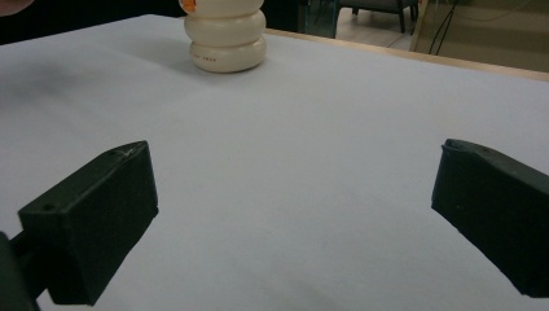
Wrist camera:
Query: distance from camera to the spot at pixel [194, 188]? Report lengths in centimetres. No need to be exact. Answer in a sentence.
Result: The distance between the lens and the spot at pixel [194, 188] is 20 centimetres.
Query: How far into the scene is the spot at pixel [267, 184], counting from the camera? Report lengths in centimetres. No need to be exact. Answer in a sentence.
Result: The spot at pixel [267, 184] sits 20 centimetres from the camera.
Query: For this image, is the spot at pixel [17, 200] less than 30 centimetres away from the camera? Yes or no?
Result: Yes.
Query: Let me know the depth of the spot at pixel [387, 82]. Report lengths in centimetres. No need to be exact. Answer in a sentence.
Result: From where the picture was taken, the spot at pixel [387, 82] is about 33 centimetres away.
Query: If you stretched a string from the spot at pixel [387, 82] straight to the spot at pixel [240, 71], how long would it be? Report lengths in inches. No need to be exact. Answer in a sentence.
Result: Taking depth into account, the spot at pixel [387, 82] and the spot at pixel [240, 71] are 7 inches apart.
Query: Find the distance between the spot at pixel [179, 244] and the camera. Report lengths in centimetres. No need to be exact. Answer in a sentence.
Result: In this image, the depth of the spot at pixel [179, 244] is roughly 16 centimetres.
